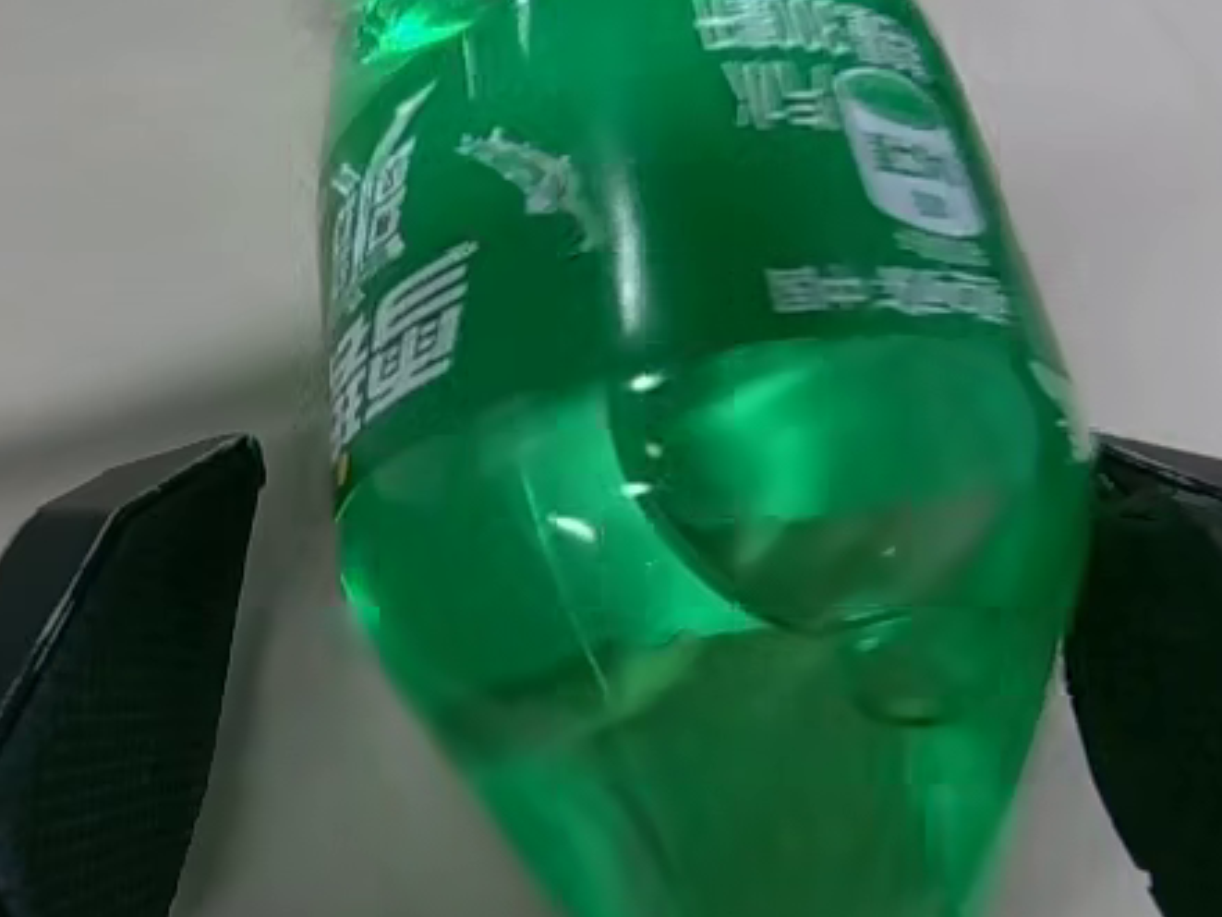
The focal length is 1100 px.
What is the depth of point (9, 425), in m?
0.101
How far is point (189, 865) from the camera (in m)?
0.086
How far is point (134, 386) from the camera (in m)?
0.106
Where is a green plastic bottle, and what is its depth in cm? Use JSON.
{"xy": [652, 206], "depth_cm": 7.0}
